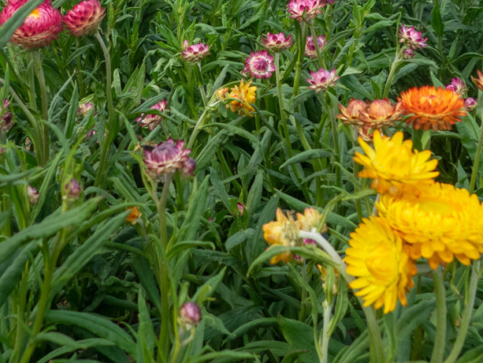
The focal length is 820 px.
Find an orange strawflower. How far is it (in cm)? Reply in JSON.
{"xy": [432, 108], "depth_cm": 50.1}
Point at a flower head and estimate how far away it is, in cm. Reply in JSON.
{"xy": [448, 223], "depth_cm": 39.6}
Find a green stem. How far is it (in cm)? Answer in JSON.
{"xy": [465, 316], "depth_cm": 44.2}
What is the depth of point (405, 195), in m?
0.422
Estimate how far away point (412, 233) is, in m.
0.391
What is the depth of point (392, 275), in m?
0.392
